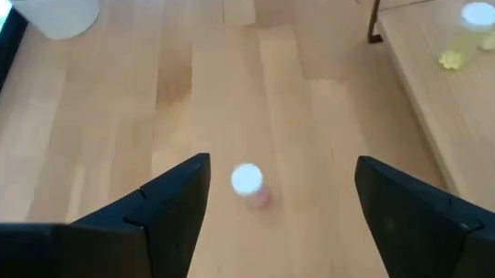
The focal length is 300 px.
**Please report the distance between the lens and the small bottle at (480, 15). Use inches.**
9.3 inches

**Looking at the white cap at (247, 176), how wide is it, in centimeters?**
2.6 centimeters

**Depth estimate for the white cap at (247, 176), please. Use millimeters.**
249 millimeters

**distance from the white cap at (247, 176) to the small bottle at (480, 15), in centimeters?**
22.8 centimeters

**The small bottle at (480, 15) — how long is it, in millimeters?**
63 millimeters

